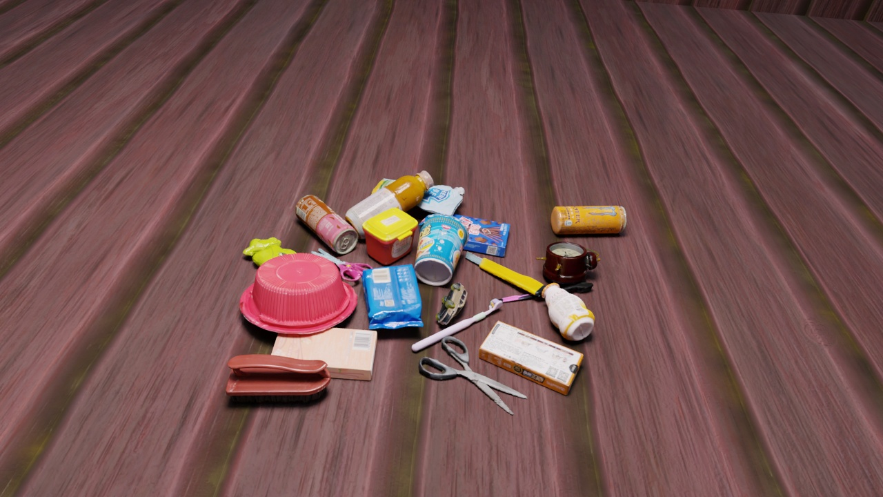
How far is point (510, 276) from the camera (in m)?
1.18
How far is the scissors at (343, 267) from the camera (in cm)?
118.7
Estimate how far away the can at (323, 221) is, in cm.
123.8
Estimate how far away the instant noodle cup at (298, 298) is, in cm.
106.3
